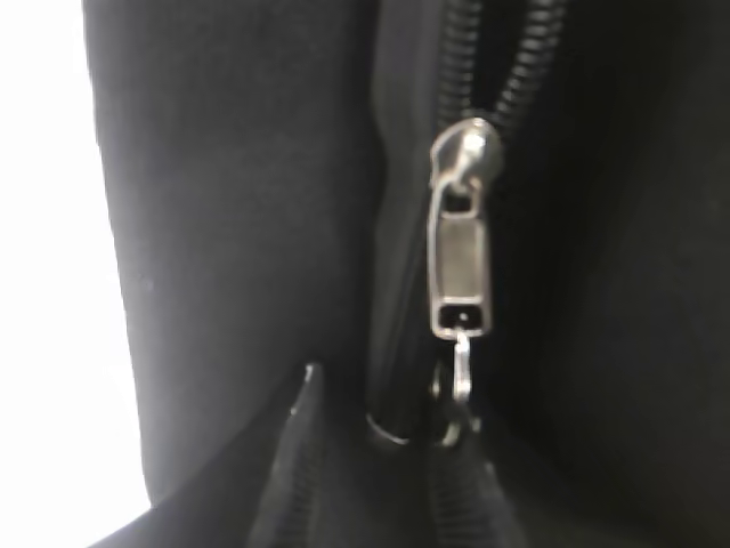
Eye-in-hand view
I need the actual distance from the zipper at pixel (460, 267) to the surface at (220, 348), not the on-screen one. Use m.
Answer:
0.061
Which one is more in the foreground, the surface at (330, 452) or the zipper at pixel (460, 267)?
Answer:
zipper at pixel (460, 267)
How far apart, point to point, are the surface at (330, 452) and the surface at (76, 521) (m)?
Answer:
0.103
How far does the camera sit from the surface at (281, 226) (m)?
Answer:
0.113
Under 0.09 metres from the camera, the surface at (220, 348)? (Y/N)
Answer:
N.
